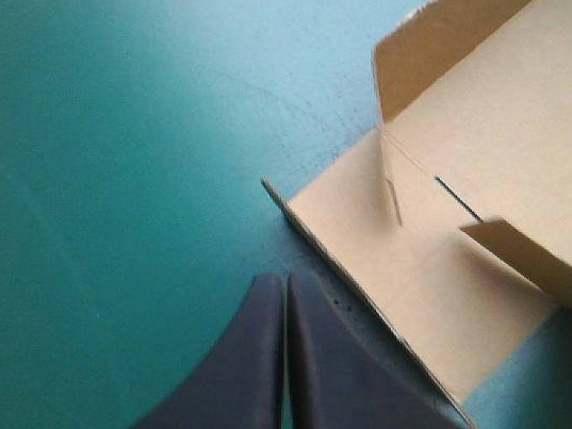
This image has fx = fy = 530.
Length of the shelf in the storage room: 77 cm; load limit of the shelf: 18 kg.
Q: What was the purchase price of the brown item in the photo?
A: The photo cannot show this.
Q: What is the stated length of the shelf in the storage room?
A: 77 cm
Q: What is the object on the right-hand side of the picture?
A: An open cardboard box
Q: how far between the point located at x=425, y=282 and the box located at x=518, y=126
Use a full sentence.
A: From the point located at x=425, y=282 to the box located at x=518, y=126 it is 0.141 meters.
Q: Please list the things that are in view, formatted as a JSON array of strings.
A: ["cardboard box", "green surface", "dark gripper fingers"]
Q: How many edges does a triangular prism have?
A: A triangular prism has nine edges.
